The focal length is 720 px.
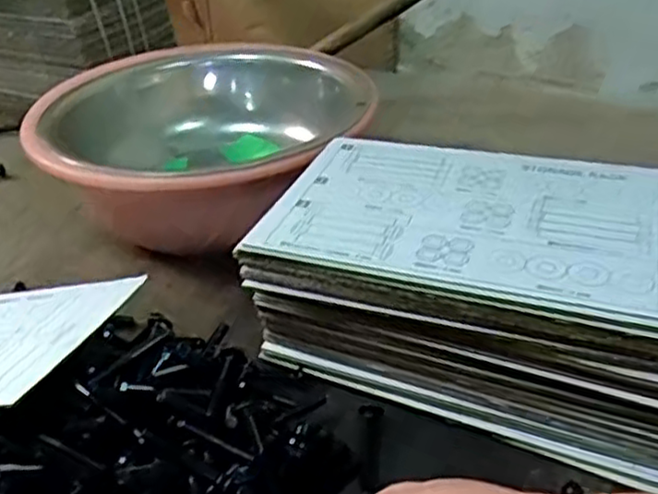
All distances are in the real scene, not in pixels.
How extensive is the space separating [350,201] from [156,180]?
18.8 cm

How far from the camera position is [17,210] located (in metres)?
0.86

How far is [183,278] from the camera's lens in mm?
736

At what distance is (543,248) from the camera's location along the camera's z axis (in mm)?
497

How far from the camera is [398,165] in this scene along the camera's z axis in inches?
23.99

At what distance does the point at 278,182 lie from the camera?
2.120 feet

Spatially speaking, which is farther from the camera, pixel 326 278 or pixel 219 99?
pixel 219 99

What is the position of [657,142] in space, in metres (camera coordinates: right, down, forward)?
(0.482, -0.153, 1.081)

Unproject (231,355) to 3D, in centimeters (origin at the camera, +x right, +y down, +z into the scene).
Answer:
(-7.4, 8.2, 53.7)

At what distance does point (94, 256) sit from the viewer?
2.501ft

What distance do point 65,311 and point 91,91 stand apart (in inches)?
12.47

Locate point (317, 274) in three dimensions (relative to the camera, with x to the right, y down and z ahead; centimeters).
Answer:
(-0.8, 2.0, 50.7)

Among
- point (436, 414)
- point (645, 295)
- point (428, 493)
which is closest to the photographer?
point (428, 493)

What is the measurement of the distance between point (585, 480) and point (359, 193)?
265 millimetres

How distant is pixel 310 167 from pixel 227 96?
11.68 inches

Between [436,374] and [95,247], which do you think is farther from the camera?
[95,247]

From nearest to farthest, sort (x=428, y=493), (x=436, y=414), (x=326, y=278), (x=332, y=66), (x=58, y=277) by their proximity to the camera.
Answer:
1. (x=428, y=493)
2. (x=326, y=278)
3. (x=436, y=414)
4. (x=58, y=277)
5. (x=332, y=66)

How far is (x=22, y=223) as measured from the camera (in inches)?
32.96

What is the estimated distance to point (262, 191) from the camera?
65.6cm

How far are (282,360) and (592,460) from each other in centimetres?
24.5

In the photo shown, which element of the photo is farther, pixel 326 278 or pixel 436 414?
pixel 436 414

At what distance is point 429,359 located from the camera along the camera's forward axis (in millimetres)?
527

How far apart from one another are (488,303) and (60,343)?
0.984ft
